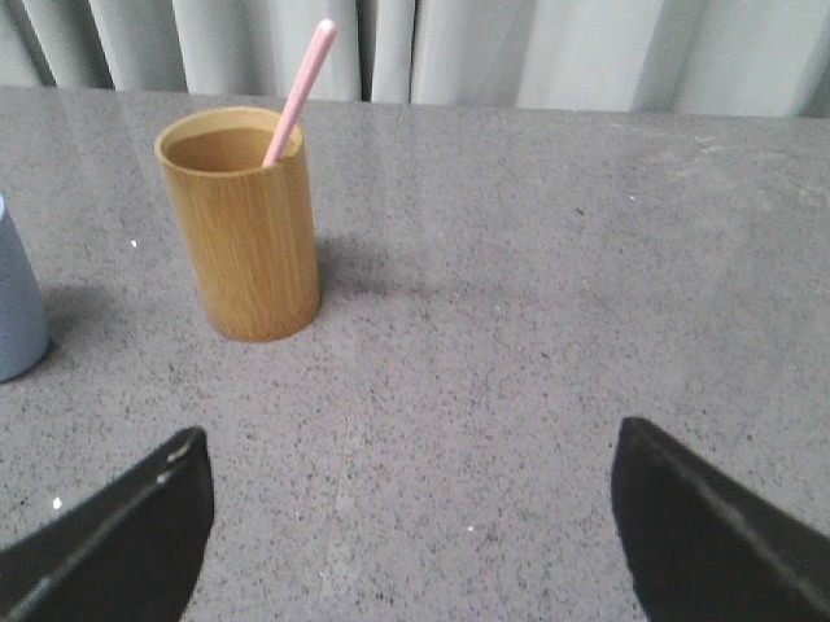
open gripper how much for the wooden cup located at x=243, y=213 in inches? 2.9
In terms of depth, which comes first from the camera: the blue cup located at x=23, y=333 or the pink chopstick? pink chopstick
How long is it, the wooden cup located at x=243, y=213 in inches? 5.8
